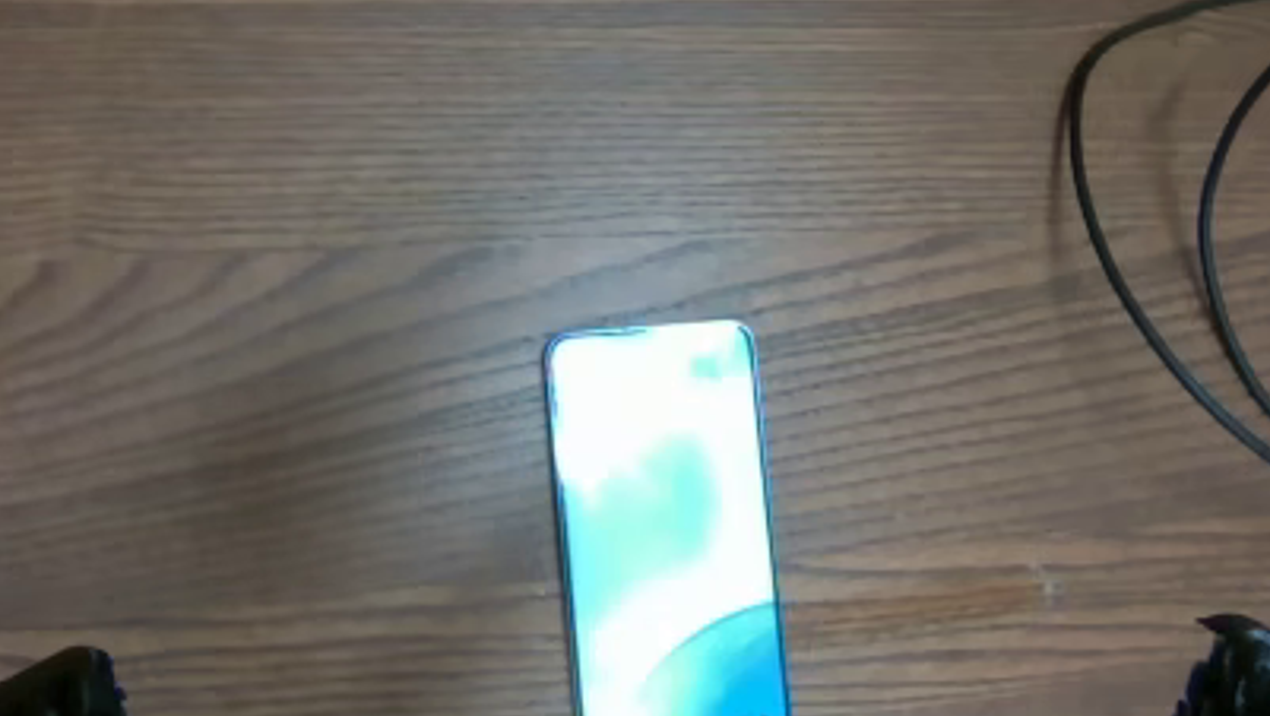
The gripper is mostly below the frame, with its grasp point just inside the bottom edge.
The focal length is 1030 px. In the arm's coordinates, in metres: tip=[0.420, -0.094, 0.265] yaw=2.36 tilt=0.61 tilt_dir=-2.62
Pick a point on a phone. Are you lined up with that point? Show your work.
Phone: at (660, 460)
Spot straight below the gripper: (475, 532)
Gap right in the image ≈ 0.064 m
Gap up in the image ≈ 0.025 m
Image right, in the arm's axes = (cos(yaw), sin(yaw)) = (cos(2.36), sin(2.36)) = (-0.710, 0.704)
Image up, in the arm's axes = (-sin(yaw), cos(yaw)) = (-0.704, -0.710)
Move = gap right · image right + gap up · image up = 0.064 · (-0.710, 0.704) + 0.025 · (-0.704, -0.710) = (-0.063, 0.027) m
Target = tip + move = (0.420, -0.094) + (-0.063, 0.027) = (0.357, -0.067) m
Distance to move = √((-0.063)² + 0.027²) = 0.069 m
Lined up (within 0.02 m)? 0.069 ≥ 0.02, so no
